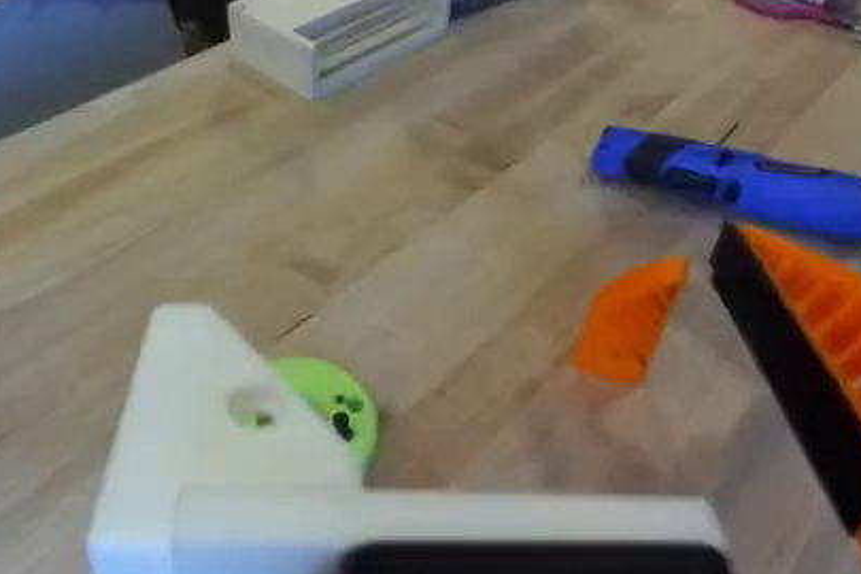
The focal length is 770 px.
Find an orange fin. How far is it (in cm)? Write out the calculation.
Pixel: (628, 311)
Edges: (594, 298), (662, 327)
Size in the image = sqrt((662 - 594)^2 + (327 - 298)^2) = 74 px
True size: about 3.8 cm
Depth = focal length * true size / size in the image = 770 * 3.8 / 74 = 39.5 cm
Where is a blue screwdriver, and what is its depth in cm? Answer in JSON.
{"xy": [798, 198], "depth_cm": 52.6}
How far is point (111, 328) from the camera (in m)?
0.48
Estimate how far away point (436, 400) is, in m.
0.44
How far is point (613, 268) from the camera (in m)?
0.52
